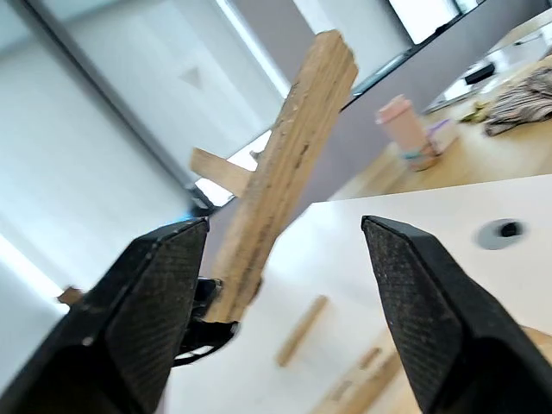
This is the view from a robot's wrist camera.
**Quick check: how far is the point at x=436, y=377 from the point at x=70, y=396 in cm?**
Approx. 7.8 cm

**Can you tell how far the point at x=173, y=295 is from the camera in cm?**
Approx. 7.4 cm

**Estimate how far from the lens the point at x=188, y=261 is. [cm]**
Approx. 8.3 cm

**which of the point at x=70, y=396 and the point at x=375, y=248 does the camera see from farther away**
The point at x=375, y=248

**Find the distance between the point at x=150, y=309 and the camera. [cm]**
Approx. 6.3 cm

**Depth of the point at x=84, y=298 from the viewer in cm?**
Approx. 5.7 cm

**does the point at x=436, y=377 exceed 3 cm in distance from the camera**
Yep

